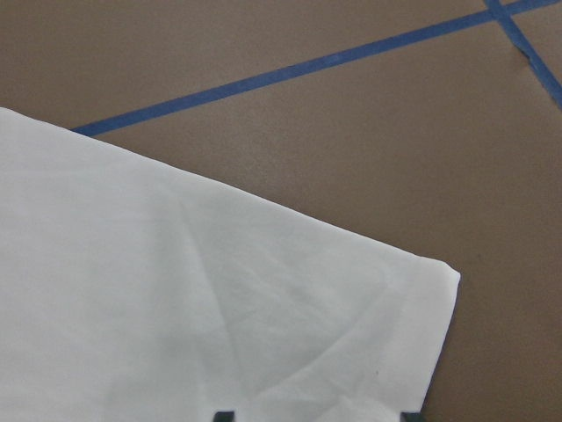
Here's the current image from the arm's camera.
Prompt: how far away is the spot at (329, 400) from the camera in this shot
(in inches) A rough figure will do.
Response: 7 inches

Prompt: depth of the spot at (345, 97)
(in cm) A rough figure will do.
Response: 26 centimeters

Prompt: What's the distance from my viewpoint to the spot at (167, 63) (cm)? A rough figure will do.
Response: 28 centimeters

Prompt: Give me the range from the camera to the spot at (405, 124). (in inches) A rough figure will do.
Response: 10 inches

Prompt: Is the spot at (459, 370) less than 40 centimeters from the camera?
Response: yes

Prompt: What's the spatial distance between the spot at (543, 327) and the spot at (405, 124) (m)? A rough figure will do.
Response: 0.13 meters

